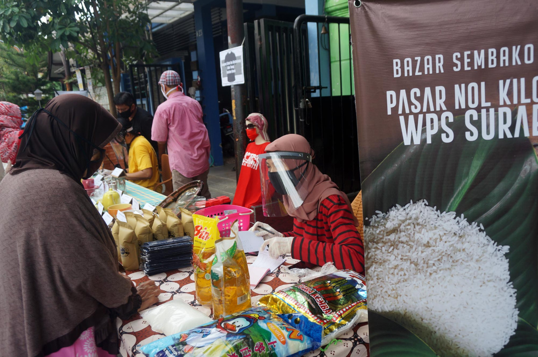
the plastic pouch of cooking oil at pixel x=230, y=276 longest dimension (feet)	1.0
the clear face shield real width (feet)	0.9
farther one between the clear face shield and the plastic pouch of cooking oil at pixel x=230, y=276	clear face shield
